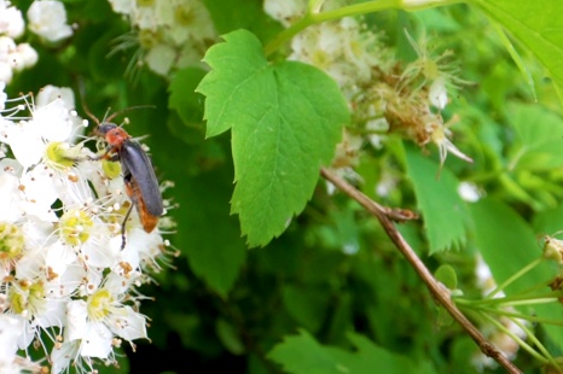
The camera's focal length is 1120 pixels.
the green leaf at (270, 129) depth (from camera): 0.13 meters
depth at the beetle: 0.12 meters
the beetle's dark wing cover at (141, 175) depth value: 0.12 meters
distance from camera to pixel (482, 210): 0.17 meters
